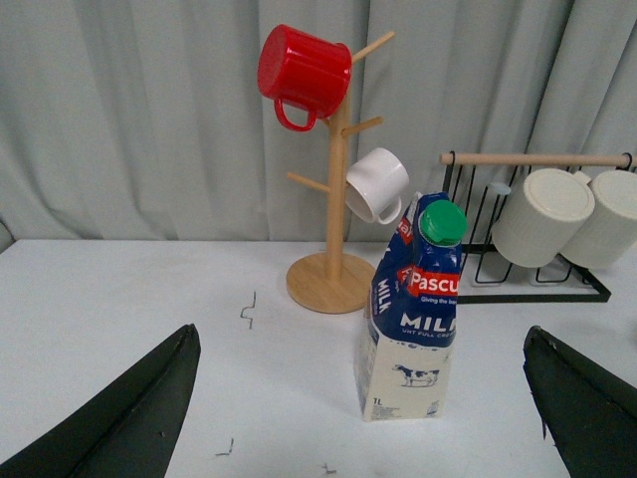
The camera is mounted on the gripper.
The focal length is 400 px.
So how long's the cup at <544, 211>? around 128 millimeters
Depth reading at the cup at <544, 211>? around 415 millimeters
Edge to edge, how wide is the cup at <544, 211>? around 79 millimeters
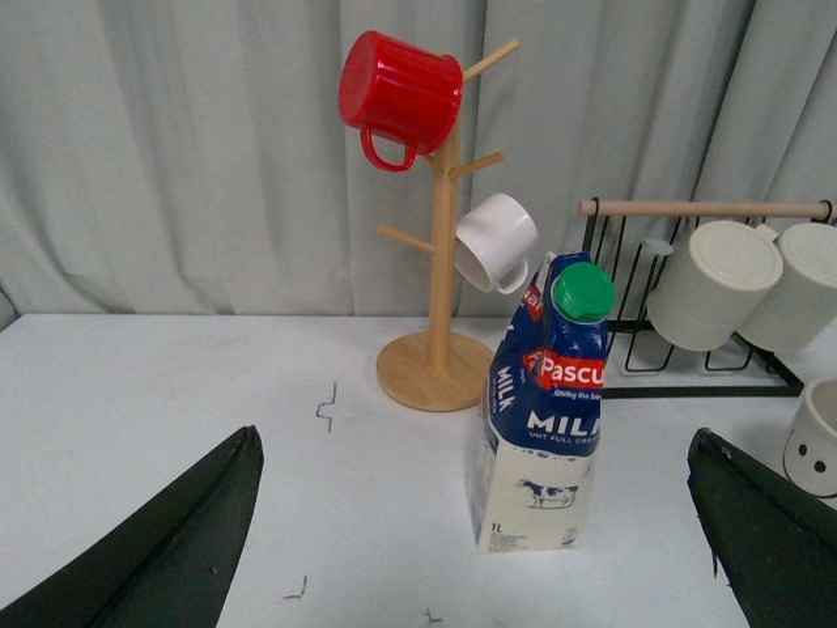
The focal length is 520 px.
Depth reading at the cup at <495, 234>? around 464 millimeters
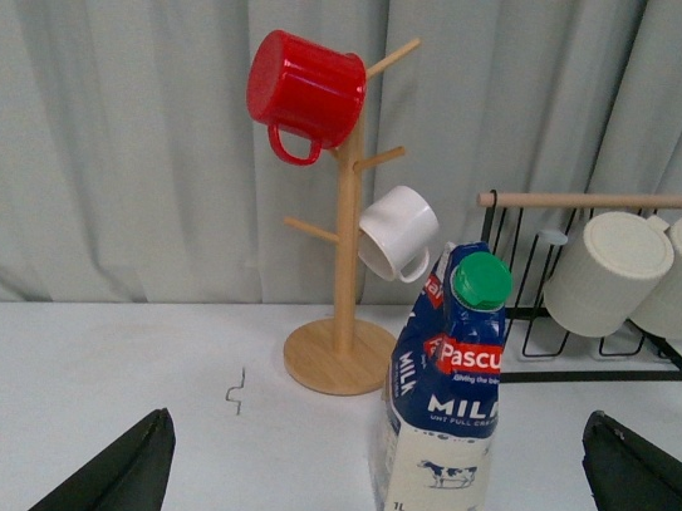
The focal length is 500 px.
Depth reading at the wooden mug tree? around 524 millimeters
